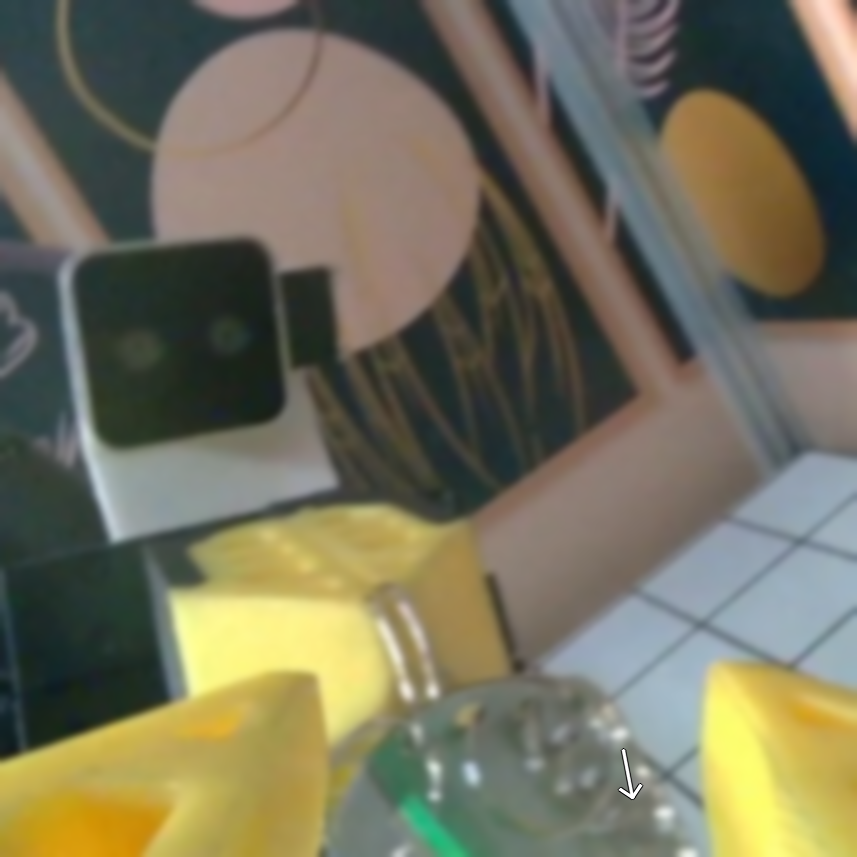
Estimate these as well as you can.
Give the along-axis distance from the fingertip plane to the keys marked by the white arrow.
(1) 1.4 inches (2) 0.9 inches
2
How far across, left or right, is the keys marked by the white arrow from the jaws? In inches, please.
0.6 inches right
